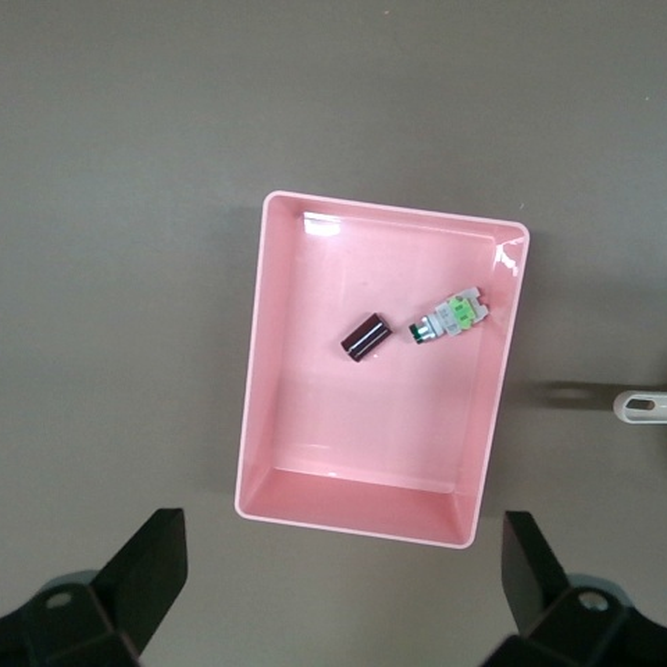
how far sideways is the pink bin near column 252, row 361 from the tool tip left 4.3 inches
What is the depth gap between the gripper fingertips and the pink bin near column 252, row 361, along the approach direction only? 13.7 inches
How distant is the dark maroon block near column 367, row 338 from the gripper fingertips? 16.5 inches
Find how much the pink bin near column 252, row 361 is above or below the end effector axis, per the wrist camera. up 0.4 inches
